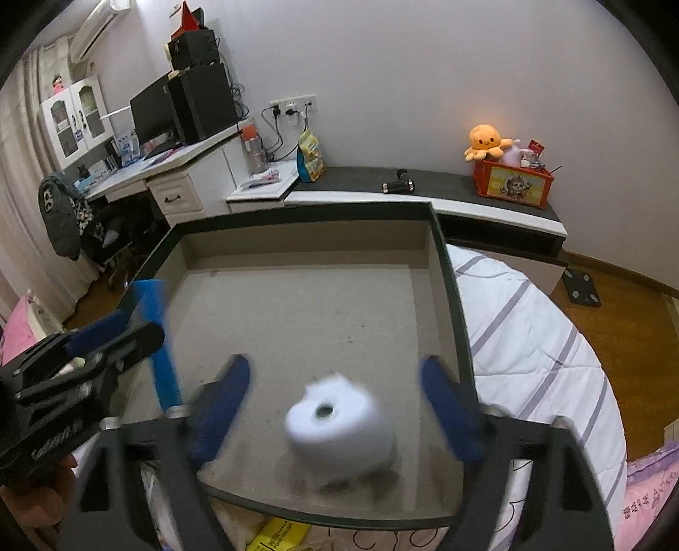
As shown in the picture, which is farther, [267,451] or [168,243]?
[168,243]

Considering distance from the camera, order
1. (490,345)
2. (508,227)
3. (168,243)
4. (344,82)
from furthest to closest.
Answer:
(344,82) → (508,227) → (168,243) → (490,345)

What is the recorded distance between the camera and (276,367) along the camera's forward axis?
186 mm

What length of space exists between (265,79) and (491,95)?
102.3 cm

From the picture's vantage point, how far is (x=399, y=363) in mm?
176

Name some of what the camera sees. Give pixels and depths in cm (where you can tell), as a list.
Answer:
- toilet paper roll [340, 428]
- yellow packet [278, 534]
- blue highlighter [165, 379]: 14.6 cm

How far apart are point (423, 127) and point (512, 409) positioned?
115.9cm

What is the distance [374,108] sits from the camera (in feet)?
3.073

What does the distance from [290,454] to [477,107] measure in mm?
1252

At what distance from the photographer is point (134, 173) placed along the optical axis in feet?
3.072

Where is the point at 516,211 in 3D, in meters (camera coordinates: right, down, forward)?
(0.696, -0.303, 0.793)

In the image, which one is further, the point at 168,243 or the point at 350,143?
the point at 350,143

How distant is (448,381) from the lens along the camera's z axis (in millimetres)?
89

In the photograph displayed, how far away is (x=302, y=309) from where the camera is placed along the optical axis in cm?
22.0

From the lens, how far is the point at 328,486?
0.408 feet

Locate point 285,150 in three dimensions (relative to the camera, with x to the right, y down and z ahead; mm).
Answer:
(-252, -724, 1196)

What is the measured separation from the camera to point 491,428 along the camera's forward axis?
63 mm

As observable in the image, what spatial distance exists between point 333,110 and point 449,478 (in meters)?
1.283
